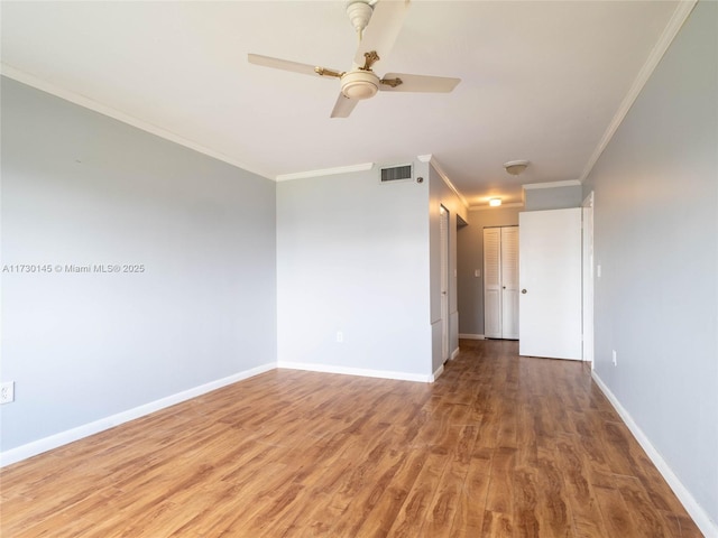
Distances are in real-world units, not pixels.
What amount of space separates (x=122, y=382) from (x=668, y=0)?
13.4 feet

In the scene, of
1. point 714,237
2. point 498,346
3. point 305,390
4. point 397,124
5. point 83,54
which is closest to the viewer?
point 714,237

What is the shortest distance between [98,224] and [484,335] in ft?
19.7

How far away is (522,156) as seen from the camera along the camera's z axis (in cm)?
392

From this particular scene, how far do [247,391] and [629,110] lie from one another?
13.3 ft

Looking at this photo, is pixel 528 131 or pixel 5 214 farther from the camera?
pixel 528 131

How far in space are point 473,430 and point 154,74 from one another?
3277 millimetres

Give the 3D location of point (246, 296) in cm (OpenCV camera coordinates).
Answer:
(-129, 32, 423)

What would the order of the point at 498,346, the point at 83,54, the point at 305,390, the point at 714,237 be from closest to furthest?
1. the point at 714,237
2. the point at 83,54
3. the point at 305,390
4. the point at 498,346

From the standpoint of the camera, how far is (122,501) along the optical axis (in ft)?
6.24

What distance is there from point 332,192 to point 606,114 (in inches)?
109

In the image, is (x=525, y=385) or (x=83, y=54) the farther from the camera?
(x=525, y=385)

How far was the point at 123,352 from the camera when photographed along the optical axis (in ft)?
9.57

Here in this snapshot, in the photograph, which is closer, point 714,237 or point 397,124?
point 714,237

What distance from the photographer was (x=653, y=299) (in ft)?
7.21

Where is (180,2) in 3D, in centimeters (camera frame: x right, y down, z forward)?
(-84, -125, 173)

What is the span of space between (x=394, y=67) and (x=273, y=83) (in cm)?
79

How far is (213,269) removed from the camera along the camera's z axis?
378 centimetres

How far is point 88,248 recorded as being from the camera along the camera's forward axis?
270 cm

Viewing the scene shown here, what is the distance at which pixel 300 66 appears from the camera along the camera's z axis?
5.76ft

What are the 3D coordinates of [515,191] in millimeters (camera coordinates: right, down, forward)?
(2370, -1181, 5590)

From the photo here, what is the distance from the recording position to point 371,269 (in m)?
4.26

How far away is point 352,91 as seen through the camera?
186 centimetres
